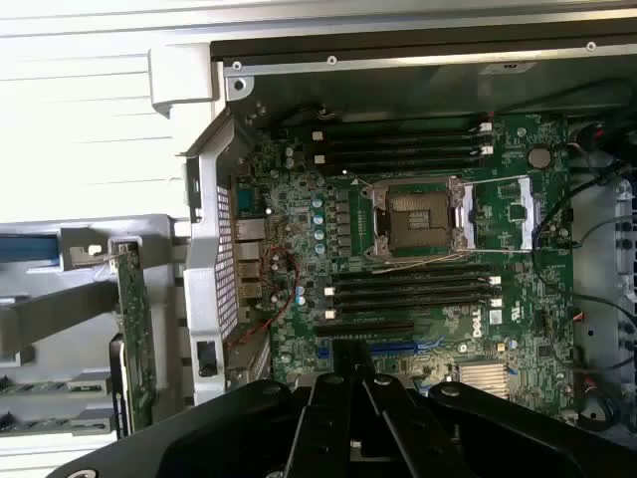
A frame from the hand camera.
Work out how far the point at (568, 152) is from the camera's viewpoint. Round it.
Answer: 14 in
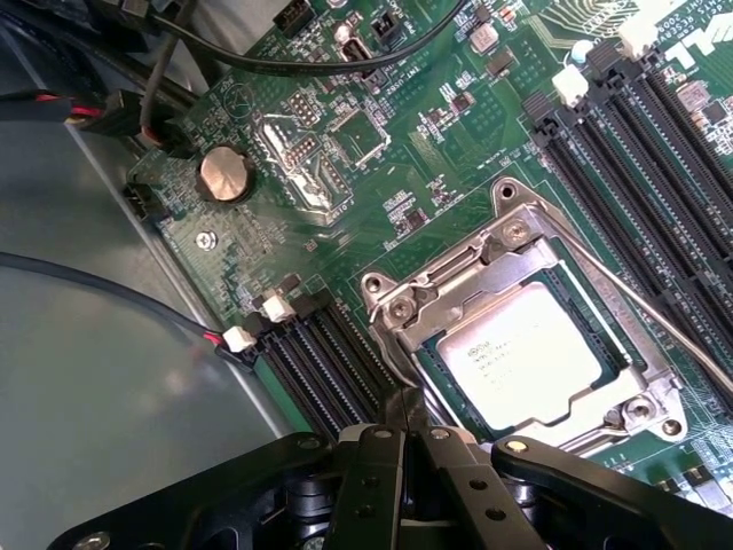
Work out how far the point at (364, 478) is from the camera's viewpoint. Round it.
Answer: 3 in
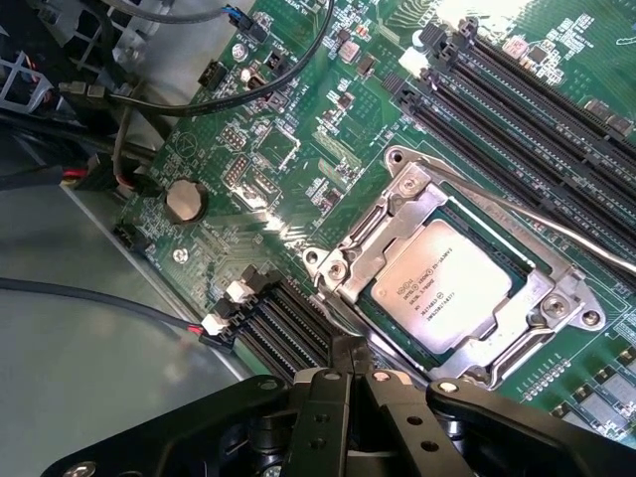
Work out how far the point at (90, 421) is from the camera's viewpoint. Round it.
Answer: 5 in
